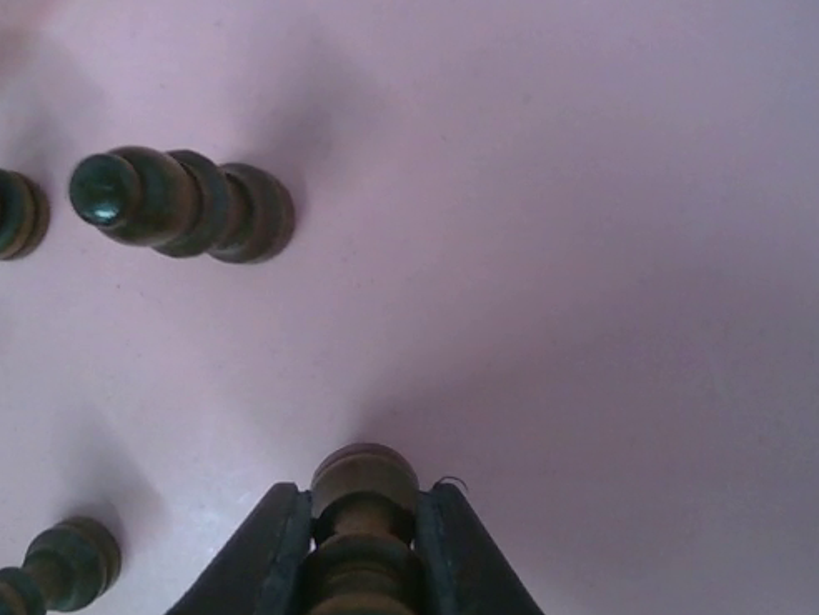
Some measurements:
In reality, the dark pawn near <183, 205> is 14 millimeters wide.
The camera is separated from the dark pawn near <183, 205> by 79 millimeters.
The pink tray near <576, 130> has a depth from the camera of 101 millimeters.
